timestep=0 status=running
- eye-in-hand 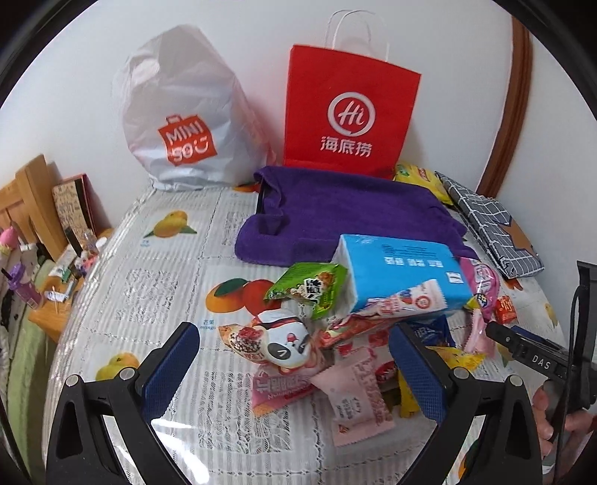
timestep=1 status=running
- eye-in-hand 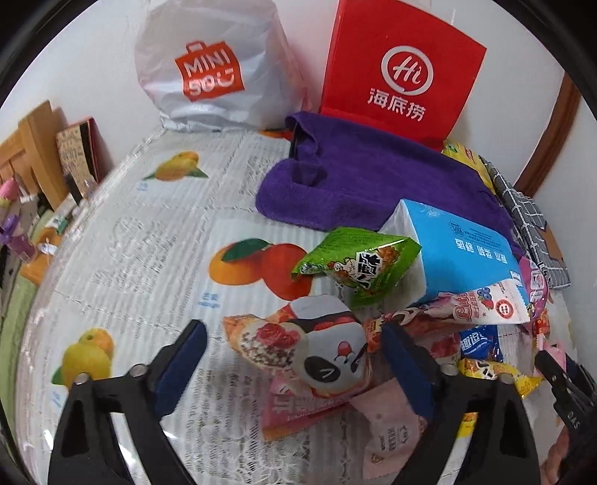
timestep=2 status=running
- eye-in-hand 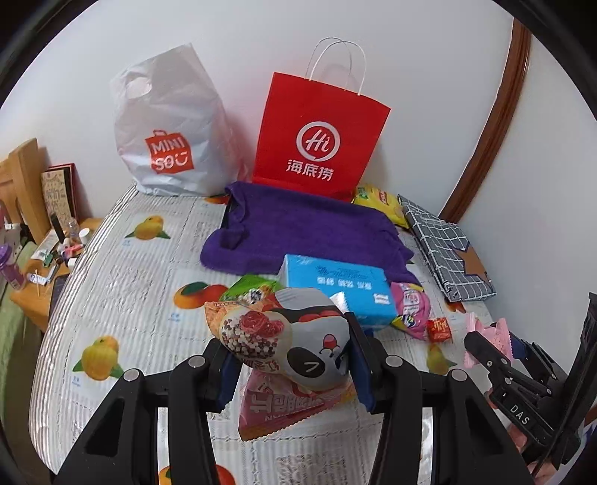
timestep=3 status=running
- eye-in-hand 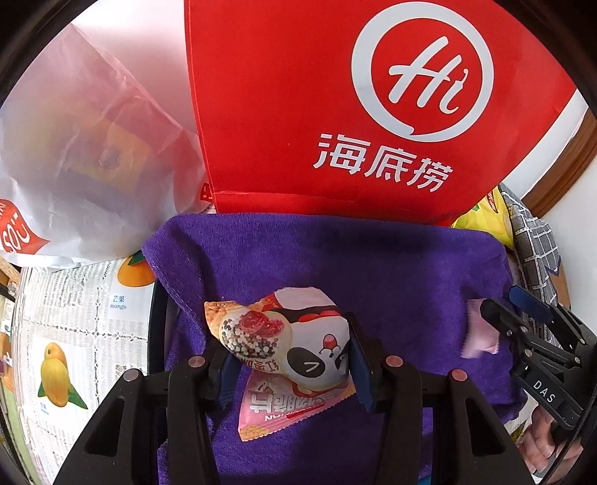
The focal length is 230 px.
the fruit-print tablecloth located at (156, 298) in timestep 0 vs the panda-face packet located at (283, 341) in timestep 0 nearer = the panda-face packet
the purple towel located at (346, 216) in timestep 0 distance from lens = 36 cm
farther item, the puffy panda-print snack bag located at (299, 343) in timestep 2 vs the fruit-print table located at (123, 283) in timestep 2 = the fruit-print table
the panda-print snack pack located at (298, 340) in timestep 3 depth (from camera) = 9 cm
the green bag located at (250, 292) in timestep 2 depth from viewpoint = 26 cm
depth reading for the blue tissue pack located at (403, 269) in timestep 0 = 21 cm
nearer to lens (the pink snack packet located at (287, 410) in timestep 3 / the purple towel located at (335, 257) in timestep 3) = the pink snack packet
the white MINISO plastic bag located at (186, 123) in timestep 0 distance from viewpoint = 28 cm
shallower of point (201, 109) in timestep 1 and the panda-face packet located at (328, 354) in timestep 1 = the panda-face packet located at (328, 354) in timestep 1
